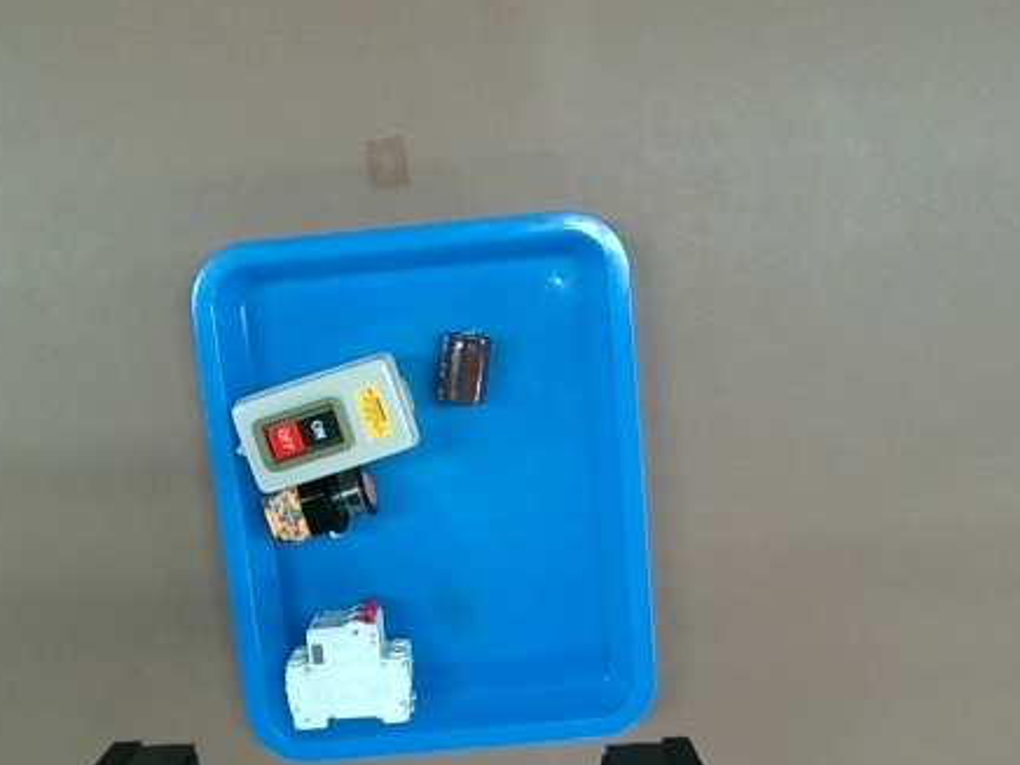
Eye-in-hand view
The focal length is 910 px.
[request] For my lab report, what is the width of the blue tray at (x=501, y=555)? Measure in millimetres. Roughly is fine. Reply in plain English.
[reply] About 263mm.
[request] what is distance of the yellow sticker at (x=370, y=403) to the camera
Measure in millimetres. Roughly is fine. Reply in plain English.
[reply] The camera is 528mm from the yellow sticker at (x=370, y=403).
